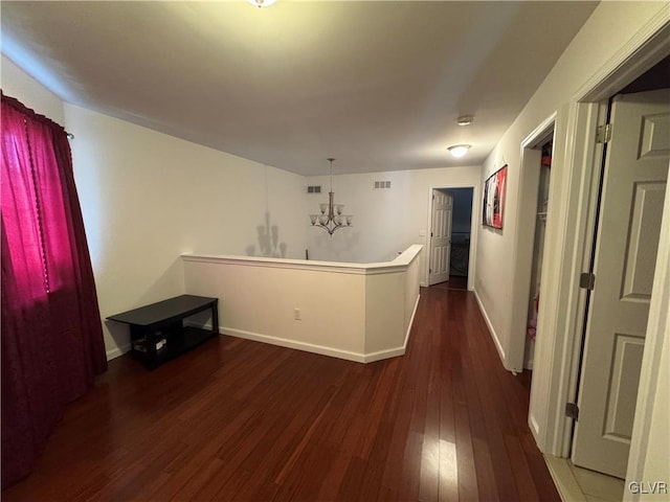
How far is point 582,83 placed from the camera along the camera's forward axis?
52.9 inches

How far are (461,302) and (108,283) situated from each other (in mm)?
4763

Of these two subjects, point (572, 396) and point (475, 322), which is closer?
point (572, 396)

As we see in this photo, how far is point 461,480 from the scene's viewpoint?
4.83ft

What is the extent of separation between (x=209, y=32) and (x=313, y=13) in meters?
0.56

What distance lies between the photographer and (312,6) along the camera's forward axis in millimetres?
1234

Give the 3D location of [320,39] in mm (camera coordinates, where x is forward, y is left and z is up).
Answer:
(1446, 76, 1140)

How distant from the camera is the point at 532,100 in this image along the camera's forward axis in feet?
6.97

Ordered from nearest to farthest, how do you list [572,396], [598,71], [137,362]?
1. [598,71]
2. [572,396]
3. [137,362]

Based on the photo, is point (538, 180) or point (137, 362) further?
point (137, 362)

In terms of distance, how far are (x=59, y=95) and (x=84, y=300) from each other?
1.69 m

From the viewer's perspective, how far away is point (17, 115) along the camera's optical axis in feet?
5.58

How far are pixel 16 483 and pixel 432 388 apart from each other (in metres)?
2.66

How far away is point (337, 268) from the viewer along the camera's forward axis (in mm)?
2641

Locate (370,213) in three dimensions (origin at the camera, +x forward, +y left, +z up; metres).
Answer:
(5.70, -0.74, 0.79)

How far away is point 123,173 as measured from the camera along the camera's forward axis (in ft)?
8.96

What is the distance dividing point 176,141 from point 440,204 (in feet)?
15.2

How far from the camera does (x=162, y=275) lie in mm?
3150

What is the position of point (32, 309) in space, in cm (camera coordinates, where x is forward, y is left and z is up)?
(171, 193, -37)

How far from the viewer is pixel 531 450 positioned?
1.66 metres

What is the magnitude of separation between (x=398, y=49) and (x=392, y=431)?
2.38 m

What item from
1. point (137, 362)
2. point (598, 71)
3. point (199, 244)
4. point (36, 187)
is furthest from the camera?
point (199, 244)

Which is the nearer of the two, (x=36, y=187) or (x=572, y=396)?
(x=572, y=396)
